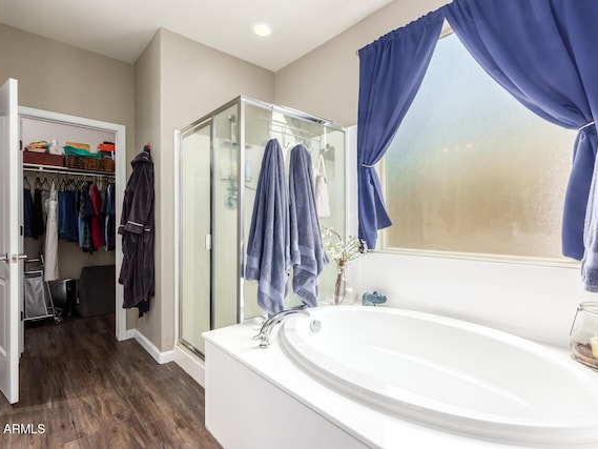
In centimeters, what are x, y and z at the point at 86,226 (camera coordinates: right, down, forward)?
(-248, 2, 385)

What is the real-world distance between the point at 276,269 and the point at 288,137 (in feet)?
3.12

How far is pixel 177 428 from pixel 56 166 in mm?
3218

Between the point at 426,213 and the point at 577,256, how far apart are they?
86 cm

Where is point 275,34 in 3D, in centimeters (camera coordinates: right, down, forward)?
(-19, -156, 265)

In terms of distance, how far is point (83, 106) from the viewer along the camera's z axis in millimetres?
2891

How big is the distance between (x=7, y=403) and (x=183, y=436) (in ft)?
4.00

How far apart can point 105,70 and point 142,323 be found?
2.35m

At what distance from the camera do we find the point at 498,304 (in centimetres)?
172

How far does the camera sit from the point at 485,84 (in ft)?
6.12

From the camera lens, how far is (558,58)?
1436 mm

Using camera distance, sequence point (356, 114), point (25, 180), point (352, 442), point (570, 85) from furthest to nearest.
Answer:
1. point (25, 180)
2. point (356, 114)
3. point (570, 85)
4. point (352, 442)

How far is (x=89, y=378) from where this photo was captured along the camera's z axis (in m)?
2.36

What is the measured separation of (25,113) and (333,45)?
252 cm

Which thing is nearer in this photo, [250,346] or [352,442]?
[352,442]

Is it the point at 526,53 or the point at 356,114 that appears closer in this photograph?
the point at 526,53

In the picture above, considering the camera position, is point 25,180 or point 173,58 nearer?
point 173,58

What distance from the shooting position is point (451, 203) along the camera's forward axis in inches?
78.8

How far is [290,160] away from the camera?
7.12 ft

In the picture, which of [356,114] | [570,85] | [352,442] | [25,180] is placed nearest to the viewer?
[352,442]

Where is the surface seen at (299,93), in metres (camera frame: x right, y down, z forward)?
(0.00, -1.23, 3.01)

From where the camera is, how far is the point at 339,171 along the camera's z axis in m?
2.54

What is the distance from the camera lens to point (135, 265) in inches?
107
